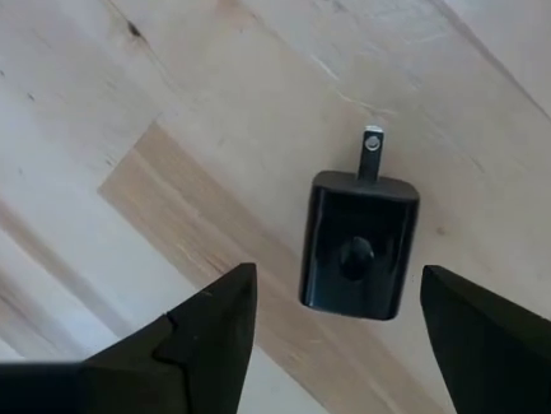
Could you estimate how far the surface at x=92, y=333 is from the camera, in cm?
The surface at x=92, y=333 lies at roughly 18.4 cm from the camera.
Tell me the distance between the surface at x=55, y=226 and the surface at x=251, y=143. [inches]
The distance from the surface at x=55, y=226 to the surface at x=251, y=143 is 3.6 in.
